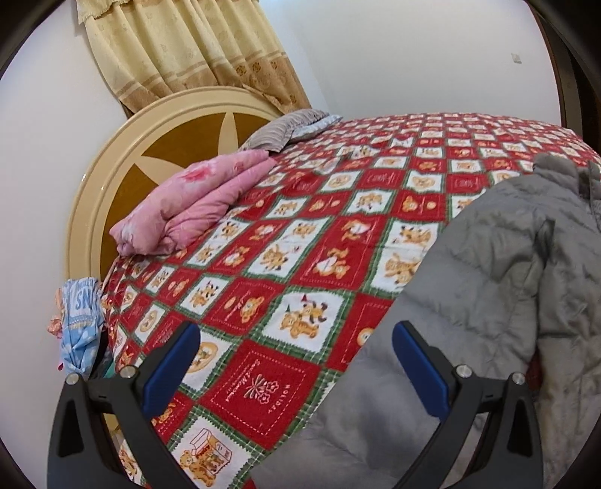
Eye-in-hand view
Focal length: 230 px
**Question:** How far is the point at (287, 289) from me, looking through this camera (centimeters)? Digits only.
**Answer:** 30.2

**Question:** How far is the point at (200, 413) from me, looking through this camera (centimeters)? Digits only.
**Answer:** 18.5

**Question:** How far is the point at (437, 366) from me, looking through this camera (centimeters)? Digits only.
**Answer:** 6.8

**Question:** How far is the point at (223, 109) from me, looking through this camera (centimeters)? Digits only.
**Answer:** 113.0

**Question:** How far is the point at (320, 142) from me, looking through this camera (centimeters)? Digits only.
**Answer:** 95.4

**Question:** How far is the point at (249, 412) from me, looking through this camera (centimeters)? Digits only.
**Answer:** 17.8

